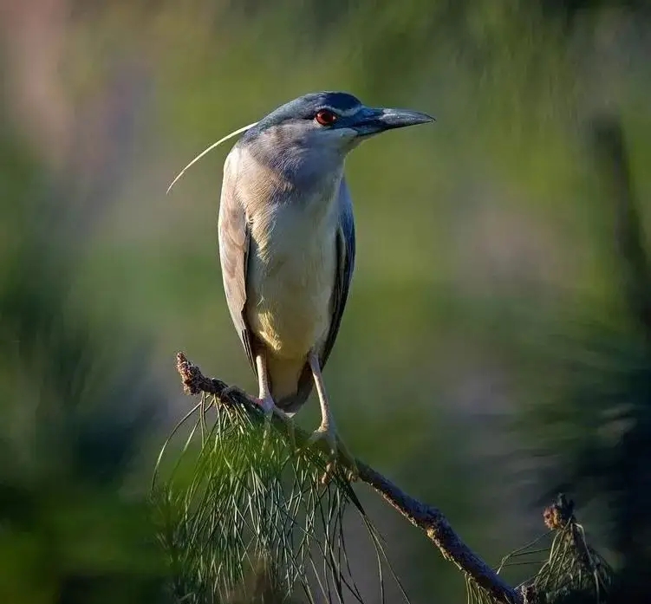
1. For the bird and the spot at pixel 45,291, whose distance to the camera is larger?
The bird.
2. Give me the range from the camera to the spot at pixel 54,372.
Around 72.7cm.
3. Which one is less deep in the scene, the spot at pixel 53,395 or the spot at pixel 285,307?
The spot at pixel 53,395.
